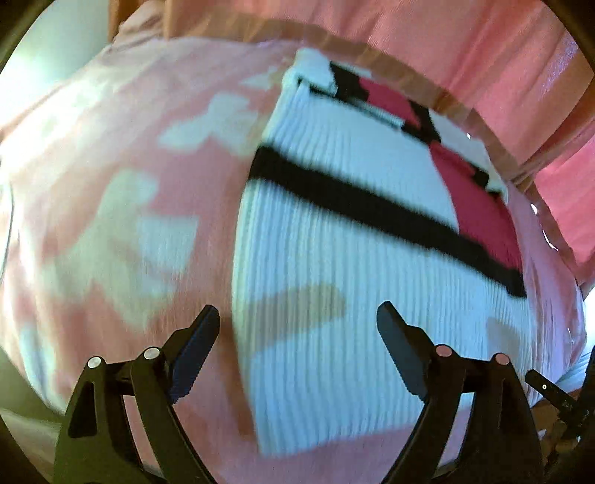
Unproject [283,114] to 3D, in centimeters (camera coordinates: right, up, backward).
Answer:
(-1.3, 13.2, -20.8)

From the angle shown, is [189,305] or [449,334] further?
[449,334]

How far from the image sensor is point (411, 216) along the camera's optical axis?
0.651 ft

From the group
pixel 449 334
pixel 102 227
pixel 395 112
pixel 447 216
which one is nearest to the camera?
pixel 102 227

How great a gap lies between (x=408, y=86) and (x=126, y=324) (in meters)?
0.59

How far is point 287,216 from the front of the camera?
0.519ft

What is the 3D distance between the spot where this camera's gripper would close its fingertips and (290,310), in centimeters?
0.6

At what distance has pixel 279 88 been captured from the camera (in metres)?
0.24

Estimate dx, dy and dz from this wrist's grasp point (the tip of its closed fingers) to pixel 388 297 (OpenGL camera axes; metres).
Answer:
(0.068, -0.005, -0.026)

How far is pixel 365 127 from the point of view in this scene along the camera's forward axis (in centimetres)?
24.5

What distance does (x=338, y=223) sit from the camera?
0.17 m

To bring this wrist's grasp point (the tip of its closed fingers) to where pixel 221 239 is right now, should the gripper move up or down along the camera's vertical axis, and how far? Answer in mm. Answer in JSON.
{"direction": "up", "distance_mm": 38}

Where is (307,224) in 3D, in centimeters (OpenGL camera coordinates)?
(0.8, 1.4, -16.1)

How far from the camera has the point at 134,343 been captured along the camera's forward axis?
3.74 inches

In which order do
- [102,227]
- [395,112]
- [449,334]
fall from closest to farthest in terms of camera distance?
[102,227], [449,334], [395,112]

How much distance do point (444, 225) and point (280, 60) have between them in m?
0.33

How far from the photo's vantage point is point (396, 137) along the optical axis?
0.26 m

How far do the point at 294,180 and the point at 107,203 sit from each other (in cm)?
14.5

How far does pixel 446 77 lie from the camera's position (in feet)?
1.03

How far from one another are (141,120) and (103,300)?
0.549ft

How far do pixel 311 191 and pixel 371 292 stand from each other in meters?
0.09

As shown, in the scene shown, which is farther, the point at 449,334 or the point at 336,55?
the point at 336,55

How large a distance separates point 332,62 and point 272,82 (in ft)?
0.56

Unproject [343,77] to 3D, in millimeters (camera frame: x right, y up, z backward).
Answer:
(75, 262, -286)

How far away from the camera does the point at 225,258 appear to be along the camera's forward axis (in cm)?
13.3

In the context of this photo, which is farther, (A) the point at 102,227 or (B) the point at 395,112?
(B) the point at 395,112

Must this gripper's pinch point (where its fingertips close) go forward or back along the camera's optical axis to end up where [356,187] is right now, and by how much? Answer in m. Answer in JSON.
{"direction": "forward", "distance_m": 0.060}
